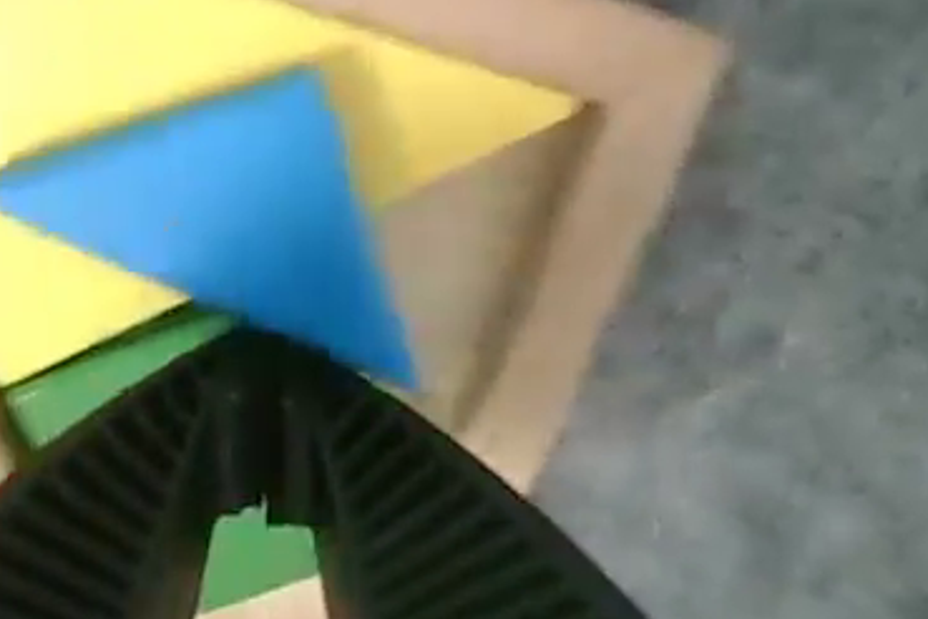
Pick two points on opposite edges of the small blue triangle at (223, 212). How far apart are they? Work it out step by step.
Real size ≈ 2.6 cm
Opposite edges: (189, 296), (282, 71)
Size in pixels = √((282 − 189)² + (296 − 71)²) = 243 px
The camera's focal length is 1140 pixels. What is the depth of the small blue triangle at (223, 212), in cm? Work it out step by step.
Depth = focal length × real size ÷ size in pixels = 1140 × 2.6 ÷ 243 = 12.2 cm
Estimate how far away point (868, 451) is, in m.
0.140
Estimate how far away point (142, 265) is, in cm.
11.7
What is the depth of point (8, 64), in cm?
11.4
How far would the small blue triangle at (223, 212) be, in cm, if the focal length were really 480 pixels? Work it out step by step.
Depth = focal length × real size ÷ size in pixels = 480 × 2.6 ÷ 243 = 5.1 cm
